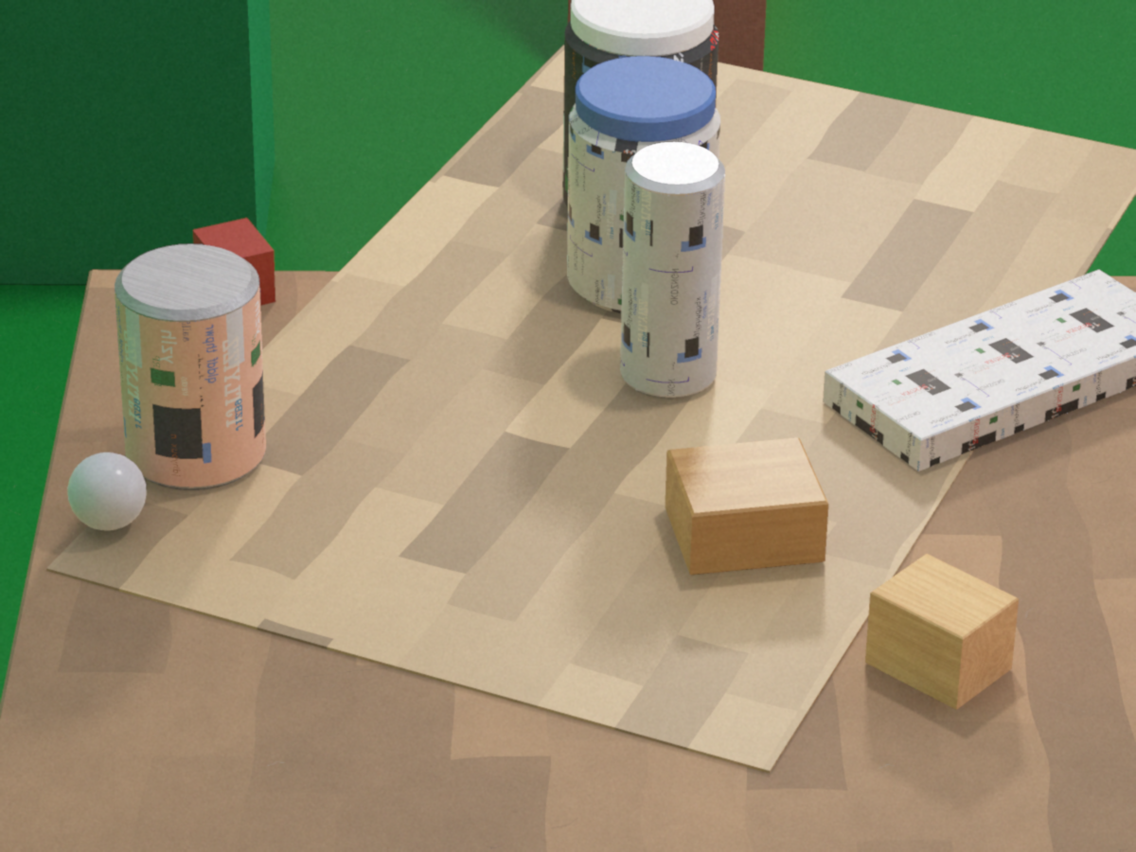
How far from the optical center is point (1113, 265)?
3.672 m

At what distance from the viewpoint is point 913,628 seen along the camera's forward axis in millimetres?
1689

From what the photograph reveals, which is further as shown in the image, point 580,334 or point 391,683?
point 580,334

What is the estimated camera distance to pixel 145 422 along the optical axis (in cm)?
182.0

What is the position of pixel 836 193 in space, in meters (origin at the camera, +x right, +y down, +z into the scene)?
(0.161, -0.139, 2.115)

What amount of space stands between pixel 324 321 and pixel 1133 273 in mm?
1828

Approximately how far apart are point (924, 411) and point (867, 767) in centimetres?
28.0

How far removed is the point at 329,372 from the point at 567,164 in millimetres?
223

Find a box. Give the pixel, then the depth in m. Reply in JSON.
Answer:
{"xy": [992, 372], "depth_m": 1.907}

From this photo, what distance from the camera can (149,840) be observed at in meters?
1.603

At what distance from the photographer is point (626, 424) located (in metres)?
1.898

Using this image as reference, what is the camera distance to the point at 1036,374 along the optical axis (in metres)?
1.906

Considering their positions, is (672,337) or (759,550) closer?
(759,550)

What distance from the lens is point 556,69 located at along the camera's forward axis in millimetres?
2247

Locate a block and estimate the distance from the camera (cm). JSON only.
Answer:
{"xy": [941, 630], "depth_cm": 167.6}

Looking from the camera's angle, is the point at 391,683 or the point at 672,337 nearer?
the point at 391,683

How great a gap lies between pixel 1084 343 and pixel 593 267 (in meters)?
0.277

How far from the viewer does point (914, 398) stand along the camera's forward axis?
6.182 ft

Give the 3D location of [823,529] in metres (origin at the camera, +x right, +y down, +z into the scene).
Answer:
(0.129, 0.052, 1.779)
